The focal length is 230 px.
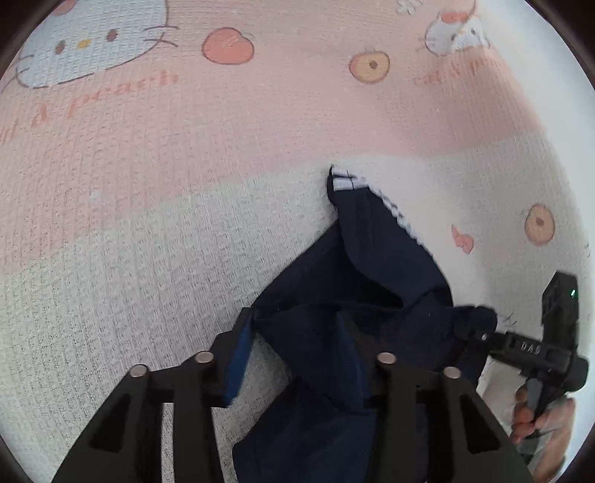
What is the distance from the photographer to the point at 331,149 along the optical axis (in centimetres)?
20.4

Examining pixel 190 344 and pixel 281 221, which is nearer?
pixel 190 344

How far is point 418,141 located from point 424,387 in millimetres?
358

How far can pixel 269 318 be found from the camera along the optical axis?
12.2 cm

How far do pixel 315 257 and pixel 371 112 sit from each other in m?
0.249

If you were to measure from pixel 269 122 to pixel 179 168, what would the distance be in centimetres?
9.4

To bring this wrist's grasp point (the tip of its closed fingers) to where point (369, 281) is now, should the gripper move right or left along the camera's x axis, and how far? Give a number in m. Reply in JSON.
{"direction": "right", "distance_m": 0.055}

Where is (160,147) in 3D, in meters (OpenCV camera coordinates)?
(-0.094, -0.073, 0.128)

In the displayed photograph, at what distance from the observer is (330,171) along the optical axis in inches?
7.50

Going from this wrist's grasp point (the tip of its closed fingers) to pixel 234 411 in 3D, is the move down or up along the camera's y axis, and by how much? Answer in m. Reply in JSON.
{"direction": "down", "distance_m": 0.056}

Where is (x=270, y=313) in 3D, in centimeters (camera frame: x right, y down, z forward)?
(-1.5, 3.5, 12.9)

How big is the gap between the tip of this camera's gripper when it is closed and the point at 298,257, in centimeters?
3.8

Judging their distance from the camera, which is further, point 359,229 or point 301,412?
point 359,229

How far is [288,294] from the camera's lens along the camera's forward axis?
139mm

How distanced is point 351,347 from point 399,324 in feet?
0.326

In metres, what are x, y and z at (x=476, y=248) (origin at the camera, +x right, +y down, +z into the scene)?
(0.292, -0.006, 0.286)

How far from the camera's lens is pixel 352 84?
266mm

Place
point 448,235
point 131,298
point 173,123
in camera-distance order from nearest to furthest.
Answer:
point 131,298 → point 173,123 → point 448,235

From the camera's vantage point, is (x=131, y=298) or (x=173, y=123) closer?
(x=131, y=298)

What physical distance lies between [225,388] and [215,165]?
137mm

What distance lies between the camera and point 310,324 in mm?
119

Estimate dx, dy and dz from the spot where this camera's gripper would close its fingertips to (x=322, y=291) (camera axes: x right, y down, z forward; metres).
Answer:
(0.018, -0.009, 0.020)

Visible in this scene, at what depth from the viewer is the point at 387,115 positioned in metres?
0.283

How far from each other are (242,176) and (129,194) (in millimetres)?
78

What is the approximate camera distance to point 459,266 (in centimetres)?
25.7

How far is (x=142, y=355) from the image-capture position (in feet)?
0.297

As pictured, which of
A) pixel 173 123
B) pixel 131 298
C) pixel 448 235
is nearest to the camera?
pixel 131 298
